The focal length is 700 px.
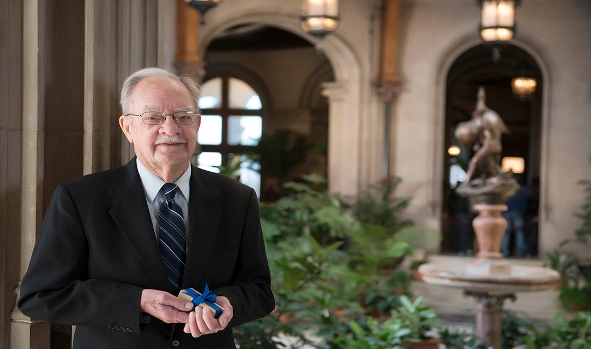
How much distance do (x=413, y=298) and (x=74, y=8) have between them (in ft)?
27.0

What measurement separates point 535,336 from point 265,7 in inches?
300

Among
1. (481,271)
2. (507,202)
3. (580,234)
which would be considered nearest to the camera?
(481,271)

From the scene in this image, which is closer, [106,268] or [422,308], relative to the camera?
[106,268]

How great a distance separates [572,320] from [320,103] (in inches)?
481

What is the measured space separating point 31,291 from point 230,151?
53.0 ft

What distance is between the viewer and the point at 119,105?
2557 mm

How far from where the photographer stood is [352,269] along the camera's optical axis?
10.2 metres

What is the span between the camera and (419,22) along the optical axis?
41.2 ft

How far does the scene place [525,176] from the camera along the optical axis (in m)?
18.2

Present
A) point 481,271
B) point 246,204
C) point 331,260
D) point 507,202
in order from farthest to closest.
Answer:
1. point 507,202
2. point 331,260
3. point 481,271
4. point 246,204

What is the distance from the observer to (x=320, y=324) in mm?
4789

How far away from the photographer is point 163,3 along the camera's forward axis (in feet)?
9.53

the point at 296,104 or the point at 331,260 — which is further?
the point at 296,104

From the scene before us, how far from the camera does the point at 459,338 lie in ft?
18.8

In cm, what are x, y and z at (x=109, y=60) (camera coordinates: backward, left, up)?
(-251, 66, 40)

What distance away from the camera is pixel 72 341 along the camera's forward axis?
2514 mm

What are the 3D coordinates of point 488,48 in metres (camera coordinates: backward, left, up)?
(-15.99, -4.38, 2.85)

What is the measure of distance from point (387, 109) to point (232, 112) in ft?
21.0

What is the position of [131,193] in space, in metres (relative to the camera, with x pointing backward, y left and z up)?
(-2.12, 0.50, -0.06)

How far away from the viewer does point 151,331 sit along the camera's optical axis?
6.80 ft

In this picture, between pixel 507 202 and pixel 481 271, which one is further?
pixel 507 202

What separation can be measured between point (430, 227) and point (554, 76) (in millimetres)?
3439
